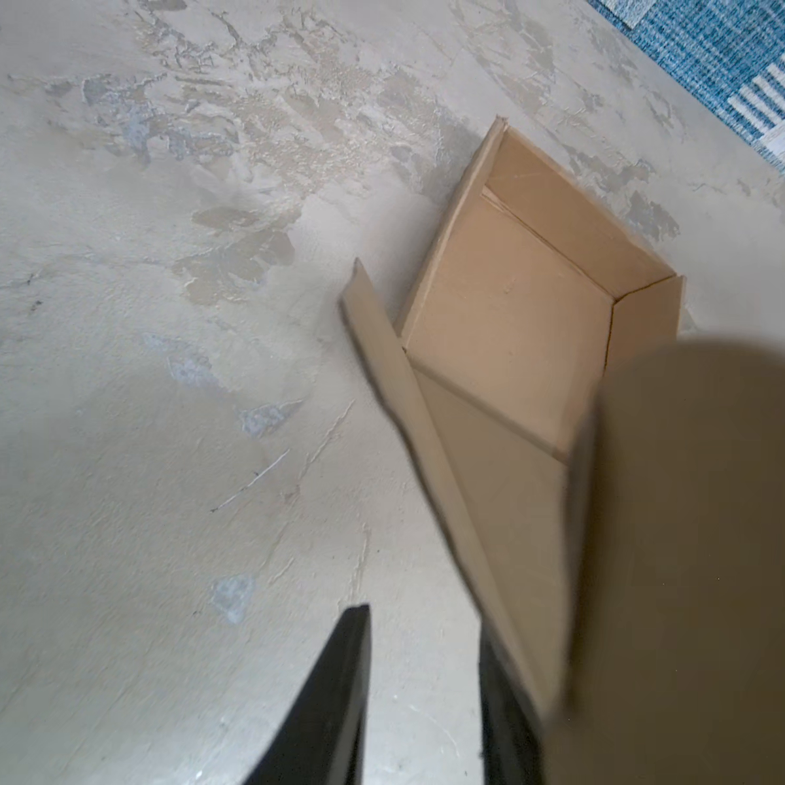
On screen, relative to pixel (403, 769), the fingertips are higher.
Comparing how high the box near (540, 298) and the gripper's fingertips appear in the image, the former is higher.
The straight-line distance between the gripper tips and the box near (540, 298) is 0.242 m.
